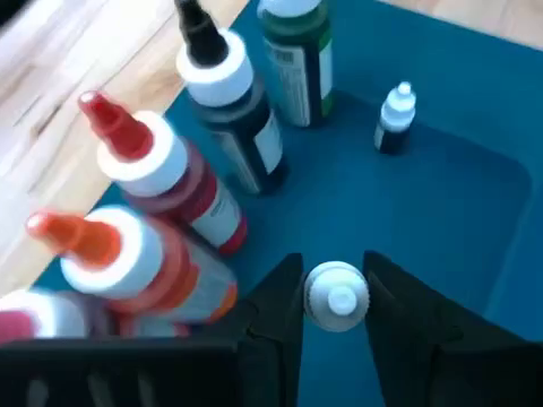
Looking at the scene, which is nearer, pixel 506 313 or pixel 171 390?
pixel 171 390

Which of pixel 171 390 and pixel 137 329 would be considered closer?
pixel 171 390

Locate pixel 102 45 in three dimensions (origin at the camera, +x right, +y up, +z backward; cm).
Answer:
(-12.9, 12.2, -29.4)

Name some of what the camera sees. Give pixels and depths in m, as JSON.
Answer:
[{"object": "white cap", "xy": [335, 304], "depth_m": 0.089}]

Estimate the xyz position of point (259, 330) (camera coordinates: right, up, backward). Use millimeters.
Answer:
(-2, -22, -62)

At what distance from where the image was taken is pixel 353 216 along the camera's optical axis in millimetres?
208

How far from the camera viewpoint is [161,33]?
0.948 feet

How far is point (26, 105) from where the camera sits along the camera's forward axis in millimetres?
283

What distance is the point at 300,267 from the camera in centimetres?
9.4

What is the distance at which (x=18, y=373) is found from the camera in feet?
0.123

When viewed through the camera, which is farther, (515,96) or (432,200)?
(432,200)

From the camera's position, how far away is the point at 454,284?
0.604 feet

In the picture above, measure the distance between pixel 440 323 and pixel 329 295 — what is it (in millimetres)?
33

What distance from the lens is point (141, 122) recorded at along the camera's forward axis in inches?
5.03

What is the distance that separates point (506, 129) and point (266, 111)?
0.434ft

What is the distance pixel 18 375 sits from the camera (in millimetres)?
38

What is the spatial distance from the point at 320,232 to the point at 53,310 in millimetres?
133

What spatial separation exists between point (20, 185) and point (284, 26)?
20.7 cm
